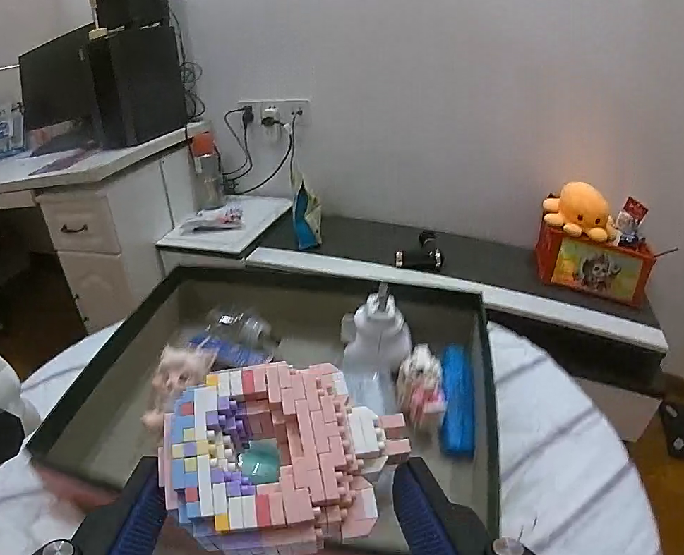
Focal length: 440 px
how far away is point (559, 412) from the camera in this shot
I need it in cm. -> 30.5 cm.
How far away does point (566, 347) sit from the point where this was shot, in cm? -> 98.6 cm.
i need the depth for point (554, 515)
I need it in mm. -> 228 mm.
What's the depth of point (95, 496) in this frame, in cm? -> 19.6 cm.
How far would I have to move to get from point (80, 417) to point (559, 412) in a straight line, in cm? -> 36.4 cm.
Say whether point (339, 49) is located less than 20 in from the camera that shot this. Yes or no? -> No.
